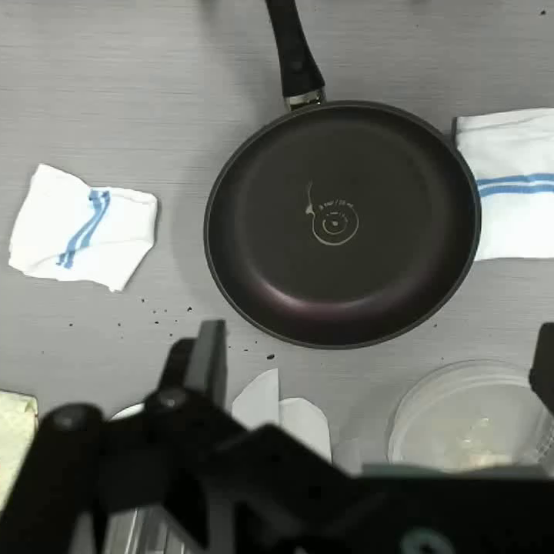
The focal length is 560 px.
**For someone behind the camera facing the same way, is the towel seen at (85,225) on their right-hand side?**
no

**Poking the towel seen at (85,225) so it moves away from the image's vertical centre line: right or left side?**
right

